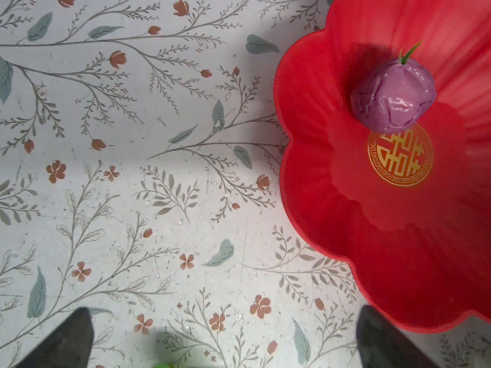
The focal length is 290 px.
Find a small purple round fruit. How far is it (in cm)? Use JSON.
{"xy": [394, 96], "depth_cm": 21.6}
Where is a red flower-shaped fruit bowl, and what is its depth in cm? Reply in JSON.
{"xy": [458, 207], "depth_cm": 25.3}
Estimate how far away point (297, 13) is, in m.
0.280
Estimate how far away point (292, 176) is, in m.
0.209
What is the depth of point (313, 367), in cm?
22.9
